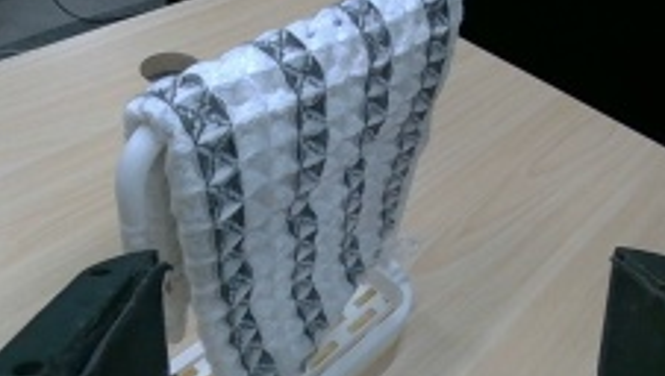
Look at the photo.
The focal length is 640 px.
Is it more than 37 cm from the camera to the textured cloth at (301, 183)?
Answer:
nope
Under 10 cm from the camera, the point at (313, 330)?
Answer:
nope
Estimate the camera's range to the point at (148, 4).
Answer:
184.4 cm
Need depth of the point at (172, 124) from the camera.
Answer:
14.8 cm
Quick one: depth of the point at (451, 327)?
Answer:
35.9 cm
